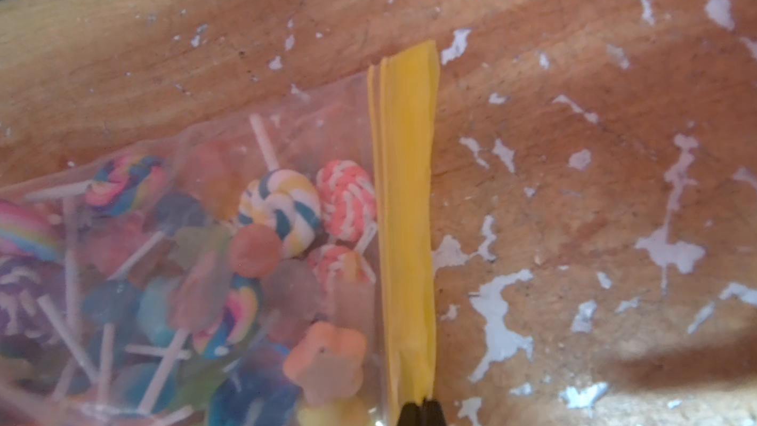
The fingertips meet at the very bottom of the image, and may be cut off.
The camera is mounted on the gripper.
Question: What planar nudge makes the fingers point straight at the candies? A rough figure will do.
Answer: Left: 43 millimetres, up: 39 millimetres.

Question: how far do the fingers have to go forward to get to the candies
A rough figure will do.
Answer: 40 millimetres.

